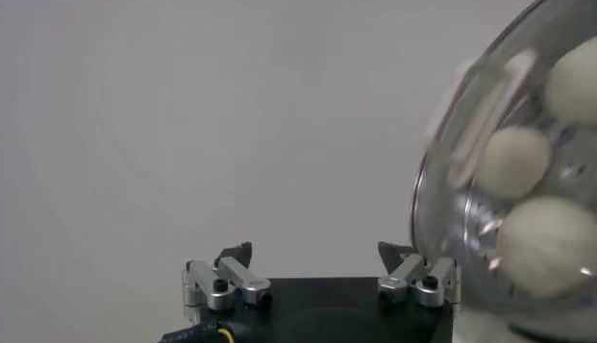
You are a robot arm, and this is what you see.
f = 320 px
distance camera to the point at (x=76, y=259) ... 58.7 cm.
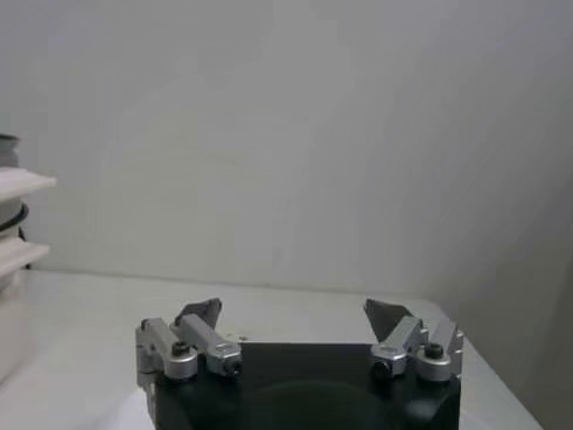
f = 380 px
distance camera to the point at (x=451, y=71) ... 53.0 cm.
